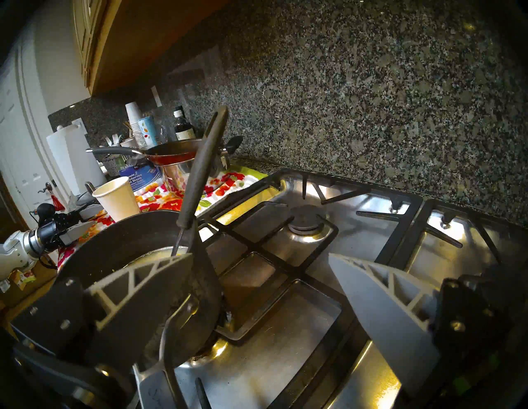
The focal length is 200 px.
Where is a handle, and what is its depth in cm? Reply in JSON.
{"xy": [202, 163], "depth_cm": 18.3}
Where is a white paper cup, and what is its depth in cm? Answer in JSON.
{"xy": [116, 196], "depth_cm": 37.9}
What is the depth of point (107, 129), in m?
1.24
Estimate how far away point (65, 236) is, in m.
0.37
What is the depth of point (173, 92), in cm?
85.7
